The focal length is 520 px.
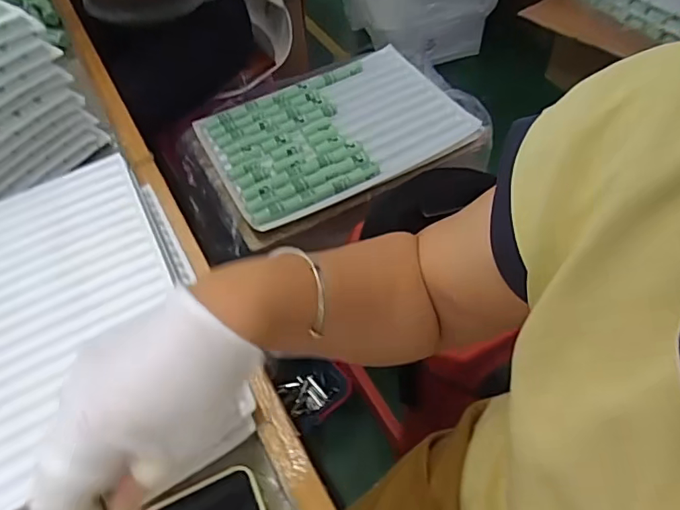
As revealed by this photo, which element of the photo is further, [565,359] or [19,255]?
[19,255]

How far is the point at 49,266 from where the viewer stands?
47.9cm

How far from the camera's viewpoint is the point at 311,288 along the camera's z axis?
0.990 ft

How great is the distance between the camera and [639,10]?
1289 millimetres

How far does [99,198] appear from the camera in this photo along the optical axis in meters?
0.53

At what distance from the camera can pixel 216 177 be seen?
0.95 metres

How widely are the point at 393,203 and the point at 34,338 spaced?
51.4 centimetres

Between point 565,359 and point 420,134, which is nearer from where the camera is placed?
point 565,359

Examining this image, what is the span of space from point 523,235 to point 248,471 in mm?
302

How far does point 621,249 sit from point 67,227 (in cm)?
48.4

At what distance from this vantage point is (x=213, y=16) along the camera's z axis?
1025 millimetres

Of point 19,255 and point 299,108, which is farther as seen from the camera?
point 299,108

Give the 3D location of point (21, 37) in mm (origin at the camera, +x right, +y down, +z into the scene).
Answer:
(-348, -238, 568)

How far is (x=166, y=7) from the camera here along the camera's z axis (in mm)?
970

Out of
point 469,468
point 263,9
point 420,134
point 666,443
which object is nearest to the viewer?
point 666,443

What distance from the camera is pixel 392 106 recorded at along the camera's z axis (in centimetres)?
99.9

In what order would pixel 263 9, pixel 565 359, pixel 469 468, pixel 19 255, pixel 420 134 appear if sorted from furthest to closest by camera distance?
1. pixel 263 9
2. pixel 420 134
3. pixel 19 255
4. pixel 469 468
5. pixel 565 359

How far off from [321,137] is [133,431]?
0.79 meters

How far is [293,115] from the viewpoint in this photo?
3.251 feet

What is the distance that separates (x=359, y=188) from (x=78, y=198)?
0.46m

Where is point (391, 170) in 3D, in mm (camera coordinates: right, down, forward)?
(88, -145, 890)

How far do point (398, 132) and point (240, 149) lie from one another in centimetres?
29.1

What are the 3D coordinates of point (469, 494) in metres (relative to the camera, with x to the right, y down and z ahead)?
(0.106, 0.197, 0.425)
